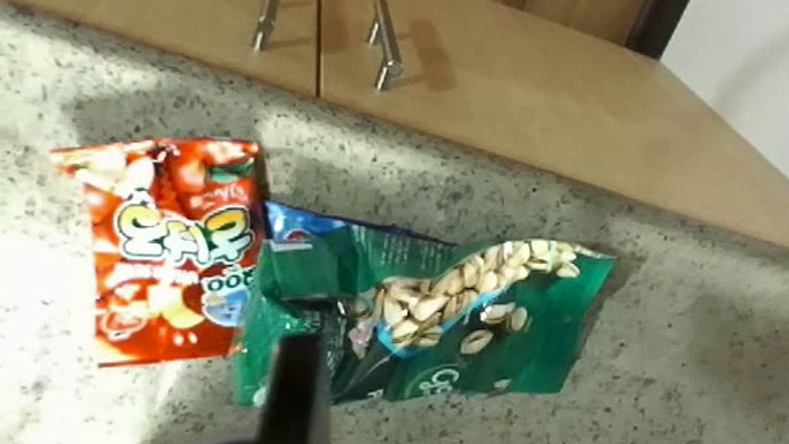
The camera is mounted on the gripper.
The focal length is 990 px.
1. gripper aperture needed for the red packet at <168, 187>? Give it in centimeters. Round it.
9 cm.
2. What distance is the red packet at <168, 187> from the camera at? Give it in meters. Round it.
0.50 m.
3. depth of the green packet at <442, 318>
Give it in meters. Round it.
0.51 m.
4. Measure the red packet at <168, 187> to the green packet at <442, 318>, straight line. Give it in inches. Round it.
6 in.
